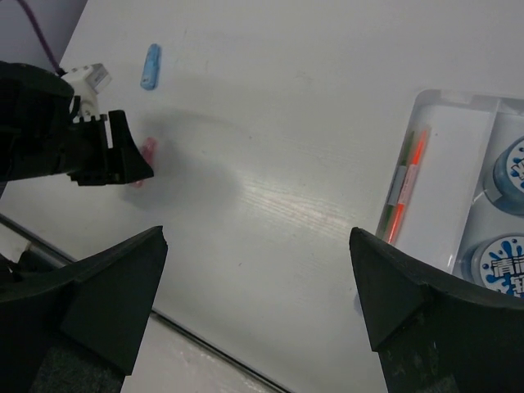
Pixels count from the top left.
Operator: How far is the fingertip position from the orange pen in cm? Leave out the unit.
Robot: 27.7
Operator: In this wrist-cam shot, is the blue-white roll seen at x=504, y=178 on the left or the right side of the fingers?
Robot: right
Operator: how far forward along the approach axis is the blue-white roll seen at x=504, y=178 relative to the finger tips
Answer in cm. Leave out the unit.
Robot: 11.3
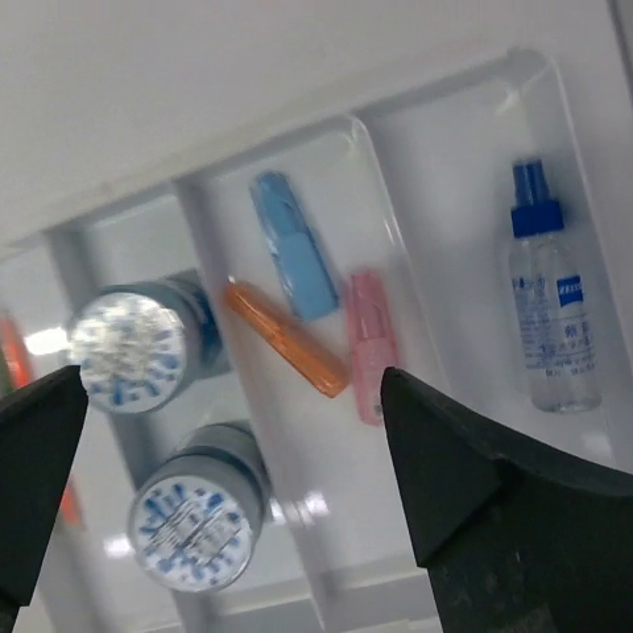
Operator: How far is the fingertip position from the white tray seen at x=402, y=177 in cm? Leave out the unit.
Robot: 18.5
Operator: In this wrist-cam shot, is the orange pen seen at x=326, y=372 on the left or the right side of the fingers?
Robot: right
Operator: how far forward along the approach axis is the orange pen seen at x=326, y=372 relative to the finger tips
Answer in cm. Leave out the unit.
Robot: 8.1
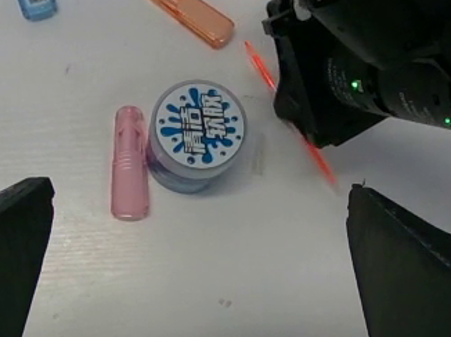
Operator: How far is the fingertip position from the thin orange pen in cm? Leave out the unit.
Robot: 30.9
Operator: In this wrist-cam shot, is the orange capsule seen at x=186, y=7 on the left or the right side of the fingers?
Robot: left
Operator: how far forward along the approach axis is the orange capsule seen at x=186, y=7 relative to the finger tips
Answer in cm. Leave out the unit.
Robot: 27.4
